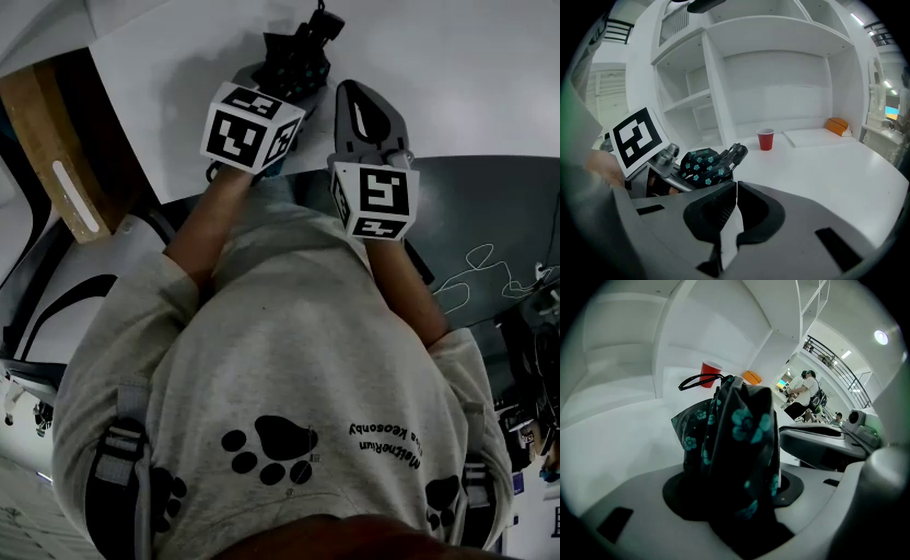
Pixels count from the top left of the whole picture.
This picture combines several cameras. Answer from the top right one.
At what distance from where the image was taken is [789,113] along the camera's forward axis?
1.487ft

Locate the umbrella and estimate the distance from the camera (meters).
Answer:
(704, 166), 0.103 meters

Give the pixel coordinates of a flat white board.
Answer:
(817, 136)

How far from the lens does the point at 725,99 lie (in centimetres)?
35.5

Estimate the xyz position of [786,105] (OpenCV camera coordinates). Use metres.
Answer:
(0.306, -0.214, 0.442)

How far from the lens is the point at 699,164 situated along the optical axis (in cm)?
10.1

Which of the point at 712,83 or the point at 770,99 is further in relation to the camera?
the point at 770,99

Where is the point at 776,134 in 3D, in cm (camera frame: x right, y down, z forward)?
(24.8, -3.5, 47.7)

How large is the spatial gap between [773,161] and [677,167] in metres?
0.271

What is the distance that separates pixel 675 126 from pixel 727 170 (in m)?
0.430

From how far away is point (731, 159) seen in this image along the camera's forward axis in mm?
124

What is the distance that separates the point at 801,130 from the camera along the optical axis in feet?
1.458

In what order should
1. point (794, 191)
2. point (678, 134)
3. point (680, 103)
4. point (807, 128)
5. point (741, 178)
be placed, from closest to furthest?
point (794, 191) < point (741, 178) < point (680, 103) < point (678, 134) < point (807, 128)

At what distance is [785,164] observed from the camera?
0.243m

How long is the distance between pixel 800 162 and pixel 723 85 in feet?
1.420

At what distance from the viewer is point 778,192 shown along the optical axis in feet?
0.238

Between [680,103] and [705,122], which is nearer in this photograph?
[680,103]

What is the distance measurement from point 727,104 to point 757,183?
34.5 cm

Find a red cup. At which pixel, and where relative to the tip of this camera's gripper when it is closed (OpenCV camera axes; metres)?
(766, 138), offset (0.123, -0.060, 0.202)

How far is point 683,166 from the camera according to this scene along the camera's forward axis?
10.6 centimetres
